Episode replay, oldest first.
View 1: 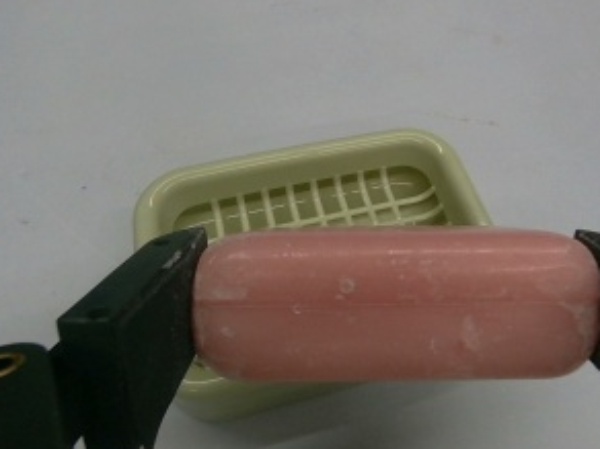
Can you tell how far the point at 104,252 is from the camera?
~0.191 meters.

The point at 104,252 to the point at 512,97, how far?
~0.215 meters.

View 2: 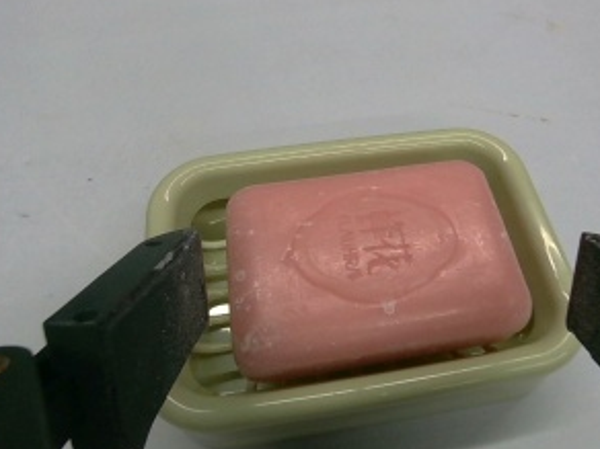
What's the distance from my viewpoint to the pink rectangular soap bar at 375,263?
~0.113 meters.

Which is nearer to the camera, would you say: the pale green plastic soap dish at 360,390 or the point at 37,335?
The pale green plastic soap dish at 360,390.

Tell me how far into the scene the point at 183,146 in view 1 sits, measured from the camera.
~0.220 meters.

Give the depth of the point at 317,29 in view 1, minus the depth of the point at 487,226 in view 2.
0.148 meters.

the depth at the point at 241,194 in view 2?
~0.128 meters.

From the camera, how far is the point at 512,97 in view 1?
~0.231 meters.

